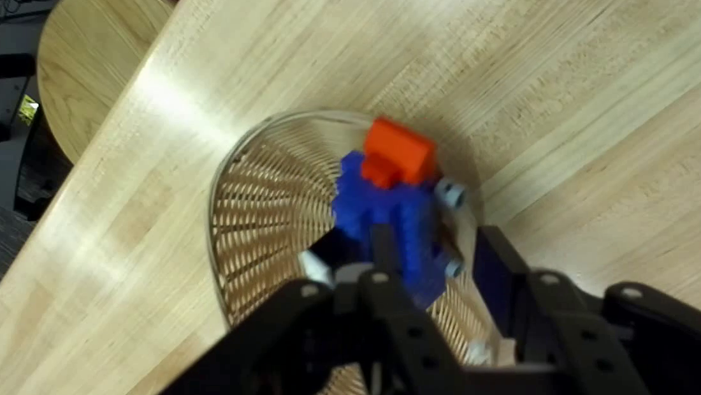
Input: How far off is the spot at pixel <284, 320> from whoever took this picture?
Output: Maybe 10.5 centimetres.
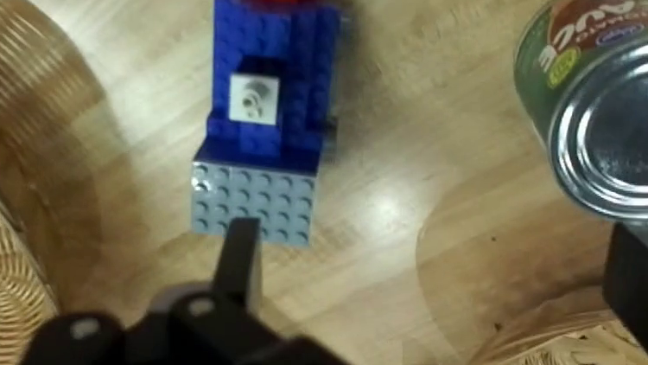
Input: How far off is the spot at pixel <335, 293> from whoever took this picture?
Output: Maybe 34.1 centimetres.
